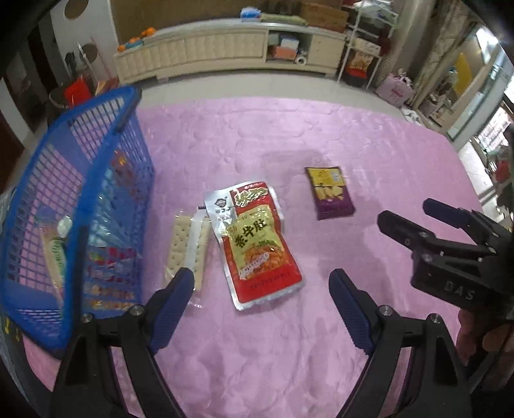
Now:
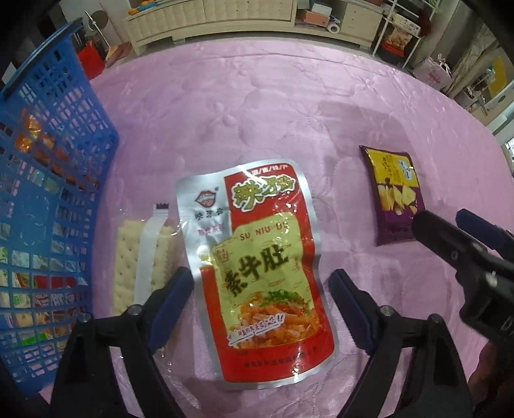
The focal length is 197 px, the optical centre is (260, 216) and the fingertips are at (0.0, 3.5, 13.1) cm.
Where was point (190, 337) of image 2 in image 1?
[216, 281]
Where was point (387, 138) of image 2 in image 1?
[326, 159]
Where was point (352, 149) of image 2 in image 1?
[300, 170]
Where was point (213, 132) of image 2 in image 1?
[220, 167]
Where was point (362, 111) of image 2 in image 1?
[308, 145]
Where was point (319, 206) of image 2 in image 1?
[281, 201]
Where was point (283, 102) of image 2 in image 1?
[258, 146]
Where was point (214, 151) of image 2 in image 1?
[222, 178]
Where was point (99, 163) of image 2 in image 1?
[145, 185]
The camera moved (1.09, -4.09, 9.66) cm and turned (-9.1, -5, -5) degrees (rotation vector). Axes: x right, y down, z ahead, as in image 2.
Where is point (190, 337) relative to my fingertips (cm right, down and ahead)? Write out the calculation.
In image 1: (216, 281)
Lens distortion: too large to triangulate
Depth by eye ≈ 9.1 cm
Right of the camera ≈ -3.9 cm
Down from the camera ≈ 6.8 cm
From the fingertips = (right, down, depth) - fingertips = (-3.9, 6.8, 9.1) - (0.0, 3.5, 13.1) = (-3.9, 3.3, -4.0) cm
Is that point where the fingertips would close? no
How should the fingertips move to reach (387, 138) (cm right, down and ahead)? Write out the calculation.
In image 1: (326, 159)
Lens distortion: too large to triangulate
Depth by eye ≈ 12.9 cm
Right of the camera ≈ 10.6 cm
Down from the camera ≈ -6.4 cm
From the fingertips = (right, down, depth) - fingertips = (10.6, -6.4, 12.9) - (0.0, 3.5, 13.1) = (10.6, -9.9, -0.2) cm
Is that point where the fingertips would close? no
